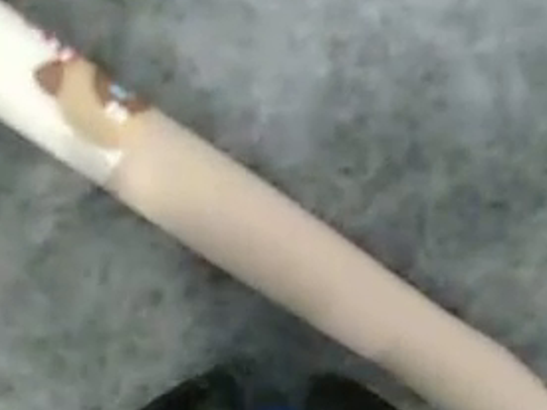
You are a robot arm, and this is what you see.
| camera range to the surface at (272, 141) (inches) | 4 |
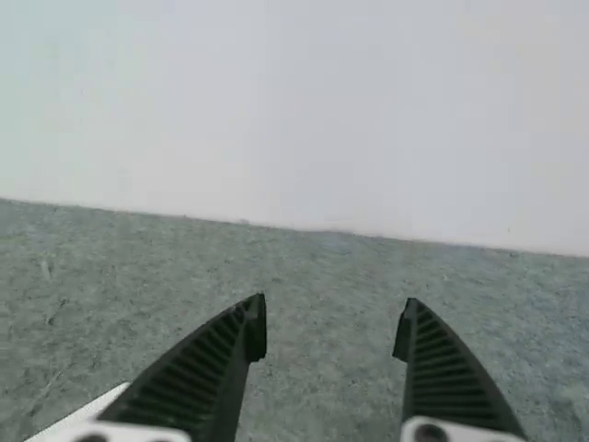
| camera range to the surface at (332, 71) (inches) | 16 |
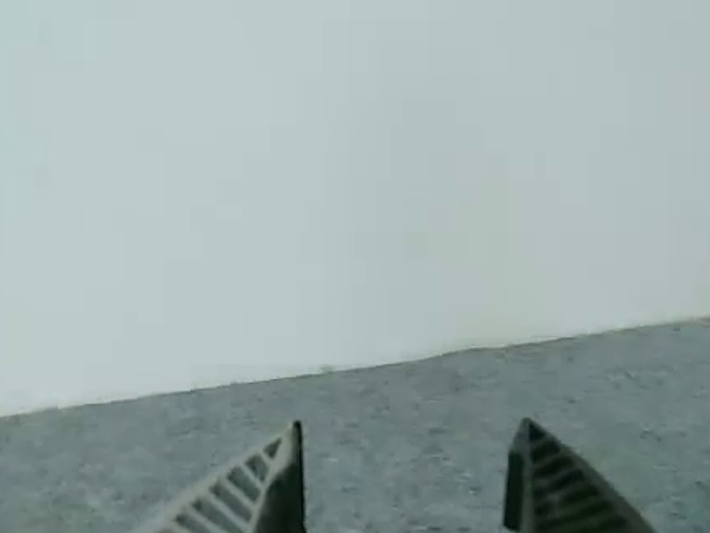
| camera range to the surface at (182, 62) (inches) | 18 |
